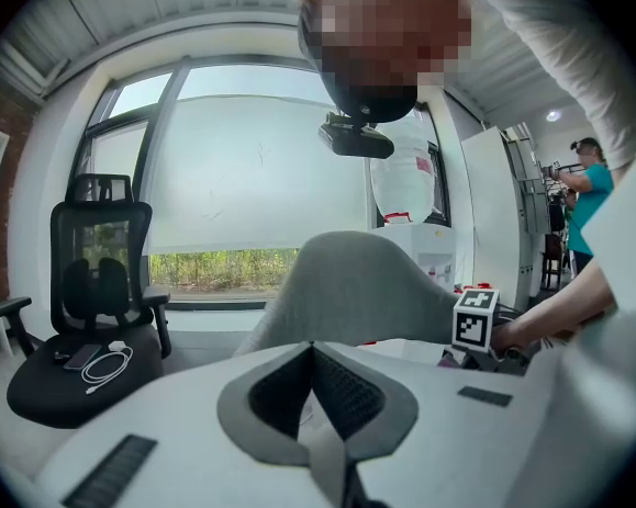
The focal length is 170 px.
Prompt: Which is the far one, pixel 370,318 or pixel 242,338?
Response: pixel 242,338

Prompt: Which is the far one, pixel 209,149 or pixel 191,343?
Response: pixel 209,149

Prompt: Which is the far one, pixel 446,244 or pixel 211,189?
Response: pixel 211,189

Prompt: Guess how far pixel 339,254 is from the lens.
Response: 35.5 centimetres

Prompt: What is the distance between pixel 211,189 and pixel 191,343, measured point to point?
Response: 92.5 centimetres

